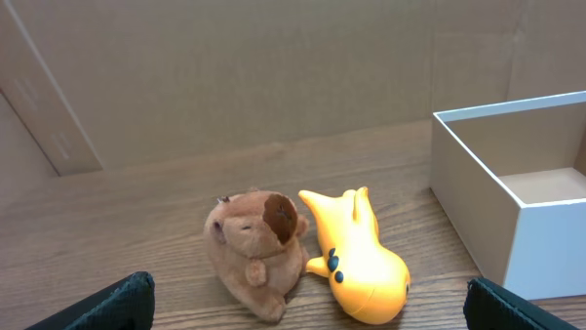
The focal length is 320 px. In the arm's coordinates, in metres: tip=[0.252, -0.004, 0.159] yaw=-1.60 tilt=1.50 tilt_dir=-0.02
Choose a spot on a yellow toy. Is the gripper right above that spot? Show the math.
Yellow toy: pixel (365, 269)
Spot straight below the gripper: below the image
Error right in the image ≈ 0.024 m
Error up in the image ≈ 0.106 m
Image right, in the arm's axes = (cos(yaw), sin(yaw)) = (cos(-1.60), sin(-1.60)) = (-0.029, -1.000)
Image up, in the arm's axes = (-sin(yaw), cos(yaw)) = (1.000, -0.029)
Move = error right * image right + error up * image up = 0.024 * (-0.029, -1.000) + 0.106 * (1.000, -0.029) = (0.105, -0.027) m
Goal = tip + move = (0.252, -0.004) + (0.105, -0.027) = (0.357, -0.031) m
Length of the move = sqrt(0.105^2 + (-0.027)^2) = 0.108 m
Lined up (within 0.02 m)? 0.108 >= 0.02, so no
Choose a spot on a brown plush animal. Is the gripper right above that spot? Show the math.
Brown plush animal: pixel (254, 227)
Spot straight below the gripper: below the image
Error right in the image ≈ -0.057 m
Error up in the image ≈ 0.128 m
Image right, in the arm's axes = (cos(yaw), sin(yaw)) = (cos(-1.60), sin(-1.60)) = (-0.029, -1.000)
Image up, in the arm's axes = (-sin(yaw), cos(yaw)) = (1.000, -0.029)
Move = error right * image right + error up * image up = -0.057 * (-0.029, -1.000) + 0.128 * (1.000, -0.029) = (0.130, 0.053) m
Goal = tip + move = (0.252, -0.004) + (0.130, 0.053) = (0.382, 0.049) m
Length of the move = sqrt(0.130^2 + 0.053^2) = 0.140 m
Lined up (within 0.02 m)? 0.140 >= 0.02, so no
